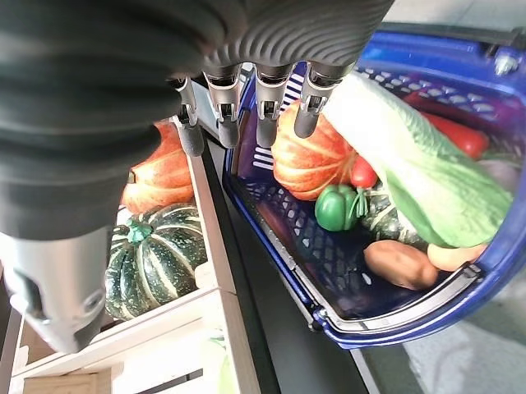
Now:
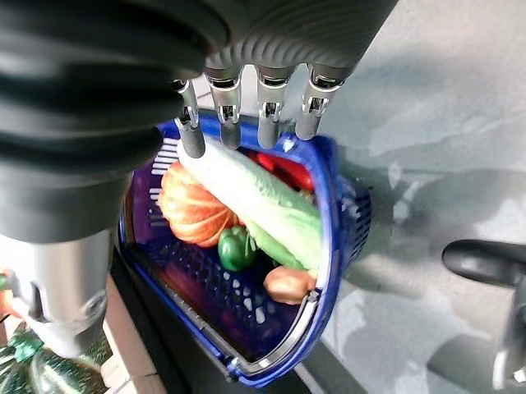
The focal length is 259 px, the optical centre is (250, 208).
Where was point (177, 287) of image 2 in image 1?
[272, 225]
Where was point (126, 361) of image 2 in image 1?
[216, 271]
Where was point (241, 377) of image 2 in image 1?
[326, 331]
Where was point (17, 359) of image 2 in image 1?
[129, 240]
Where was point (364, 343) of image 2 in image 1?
[444, 359]
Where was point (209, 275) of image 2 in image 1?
[302, 226]
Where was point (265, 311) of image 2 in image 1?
[357, 279]
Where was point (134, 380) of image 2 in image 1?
[220, 290]
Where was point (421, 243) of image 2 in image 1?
out of view
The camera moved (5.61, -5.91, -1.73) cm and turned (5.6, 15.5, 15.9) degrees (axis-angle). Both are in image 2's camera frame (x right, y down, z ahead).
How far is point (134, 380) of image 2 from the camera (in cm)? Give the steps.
In image 1: (220, 290)
Lens distortion: small
Corrected for the turn = (220, 290) rotated by (-5.6, -15.5, -15.9) degrees = (174, 341)
Disparity in x = 174 - 134 = 40 px
Pixels from centre = 174 - 250 = -76 px
Depth = (focal length * move right - pixels from centre * move ahead) / disparity = (259 * 5.61 - (-76) * (-1.73)) / 40 = (1452.99 - 131.48) / 40 = 1321.51 / 40 = 33.0 cm
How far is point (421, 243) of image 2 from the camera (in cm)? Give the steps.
In image 1: out of view, so can't triangulate
Depth ~ 57.5 cm
